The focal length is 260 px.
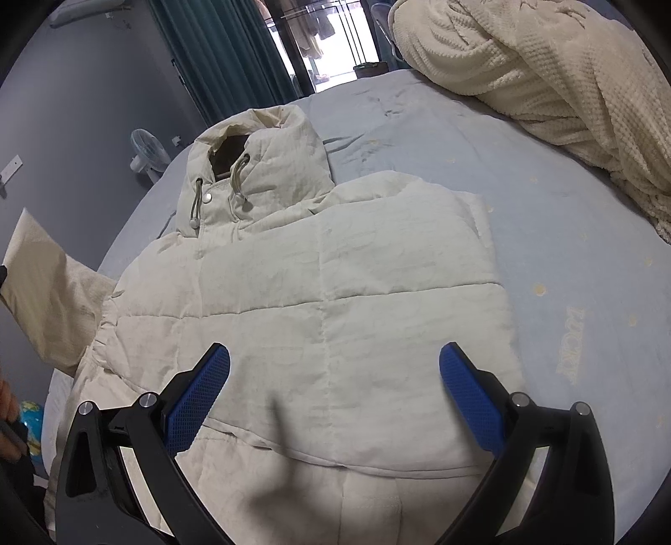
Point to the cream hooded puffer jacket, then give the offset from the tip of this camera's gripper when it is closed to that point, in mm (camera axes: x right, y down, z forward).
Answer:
(336, 294), offset (-1, -24, 39)

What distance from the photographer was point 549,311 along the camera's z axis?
0.164 m

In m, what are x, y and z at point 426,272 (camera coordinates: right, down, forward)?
(0.056, -0.001, 0.154)

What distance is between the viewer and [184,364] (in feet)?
0.669

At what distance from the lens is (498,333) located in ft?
0.396

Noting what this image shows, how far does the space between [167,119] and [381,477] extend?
2.746 meters

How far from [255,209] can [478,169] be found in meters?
0.306

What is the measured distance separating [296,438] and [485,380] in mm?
109

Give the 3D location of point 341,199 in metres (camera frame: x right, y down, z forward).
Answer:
(0.005, -0.078, 0.259)

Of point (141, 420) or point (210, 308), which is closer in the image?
point (141, 420)

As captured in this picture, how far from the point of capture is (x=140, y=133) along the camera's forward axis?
120.2cm

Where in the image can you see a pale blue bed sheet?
(566,252)

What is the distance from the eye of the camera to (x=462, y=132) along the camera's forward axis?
0.380m

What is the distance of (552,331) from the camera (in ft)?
0.501

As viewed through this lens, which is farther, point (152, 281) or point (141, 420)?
point (152, 281)

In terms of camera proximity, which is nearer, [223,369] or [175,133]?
[223,369]

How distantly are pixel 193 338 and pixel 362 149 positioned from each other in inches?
14.56

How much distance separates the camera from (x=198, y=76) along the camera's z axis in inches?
61.19

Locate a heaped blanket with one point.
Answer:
[545, 84]

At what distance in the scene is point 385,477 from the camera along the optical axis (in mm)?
114
